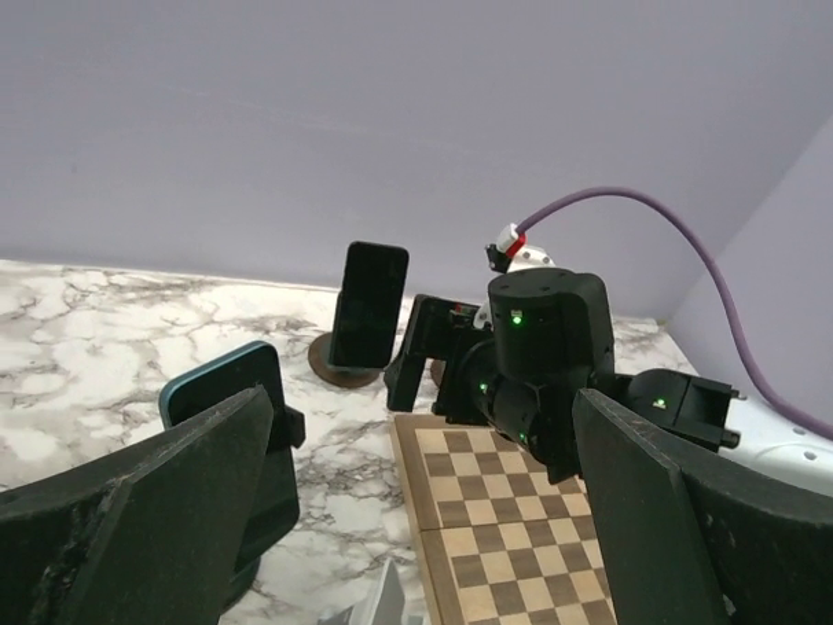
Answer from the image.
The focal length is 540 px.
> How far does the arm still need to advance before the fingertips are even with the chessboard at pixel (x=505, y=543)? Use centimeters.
10.6cm
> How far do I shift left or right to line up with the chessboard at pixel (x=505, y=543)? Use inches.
right: 2.7in
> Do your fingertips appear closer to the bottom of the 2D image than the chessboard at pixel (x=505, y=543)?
no
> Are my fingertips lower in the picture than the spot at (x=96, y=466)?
no
